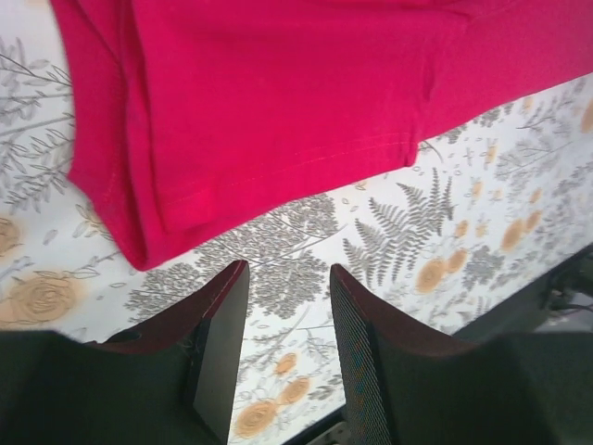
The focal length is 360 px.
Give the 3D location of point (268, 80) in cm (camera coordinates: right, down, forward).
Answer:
(-1.1, -7.5, 18.6)

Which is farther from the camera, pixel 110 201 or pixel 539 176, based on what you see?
pixel 539 176

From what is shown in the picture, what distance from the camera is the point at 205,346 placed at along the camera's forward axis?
0.078 meters

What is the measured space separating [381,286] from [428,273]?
0.067 m

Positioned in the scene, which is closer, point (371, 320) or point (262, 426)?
point (371, 320)

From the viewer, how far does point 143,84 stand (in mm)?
155

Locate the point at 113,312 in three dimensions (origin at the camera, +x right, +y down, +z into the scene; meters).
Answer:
(-0.100, 0.049, 0.205)

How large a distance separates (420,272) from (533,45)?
0.221 m

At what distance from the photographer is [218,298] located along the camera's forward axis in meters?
0.101

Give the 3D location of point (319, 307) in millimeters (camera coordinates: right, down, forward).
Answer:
(25, 66, 297)

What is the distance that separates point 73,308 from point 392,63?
23.5 cm

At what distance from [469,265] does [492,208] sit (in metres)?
0.069

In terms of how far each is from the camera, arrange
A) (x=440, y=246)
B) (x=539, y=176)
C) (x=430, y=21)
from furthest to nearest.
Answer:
(x=539, y=176) > (x=440, y=246) > (x=430, y=21)

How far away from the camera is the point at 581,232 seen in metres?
0.559

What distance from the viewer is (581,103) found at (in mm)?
404

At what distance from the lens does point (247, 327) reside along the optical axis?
0.264 meters

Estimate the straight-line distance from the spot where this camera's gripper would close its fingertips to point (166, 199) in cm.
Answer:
7.5

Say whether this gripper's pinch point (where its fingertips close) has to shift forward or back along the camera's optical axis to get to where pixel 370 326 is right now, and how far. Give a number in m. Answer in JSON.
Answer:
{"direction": "back", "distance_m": 0.068}

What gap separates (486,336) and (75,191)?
54.2 cm

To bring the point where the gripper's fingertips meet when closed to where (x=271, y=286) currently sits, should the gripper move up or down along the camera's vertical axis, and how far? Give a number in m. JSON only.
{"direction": "down", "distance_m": 0.026}

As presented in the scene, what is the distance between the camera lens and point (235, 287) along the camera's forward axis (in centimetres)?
11.8

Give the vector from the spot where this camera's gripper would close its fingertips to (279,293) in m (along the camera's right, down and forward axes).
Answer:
(-0.006, 0.032, 0.119)

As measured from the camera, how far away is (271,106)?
193 mm

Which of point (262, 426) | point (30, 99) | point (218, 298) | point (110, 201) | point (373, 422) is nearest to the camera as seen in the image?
point (373, 422)

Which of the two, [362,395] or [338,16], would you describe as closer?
[362,395]

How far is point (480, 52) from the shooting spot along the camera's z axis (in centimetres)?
27.5

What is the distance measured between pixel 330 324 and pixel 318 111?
18.3 cm
